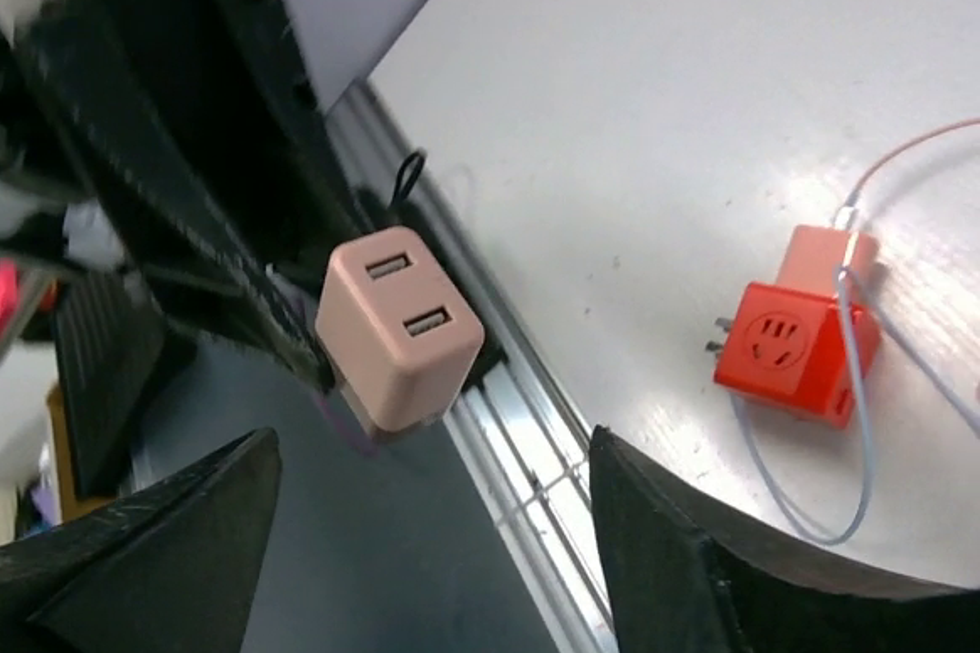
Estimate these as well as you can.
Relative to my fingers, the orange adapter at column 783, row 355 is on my right.
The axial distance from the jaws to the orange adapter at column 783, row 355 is 14 centimetres.
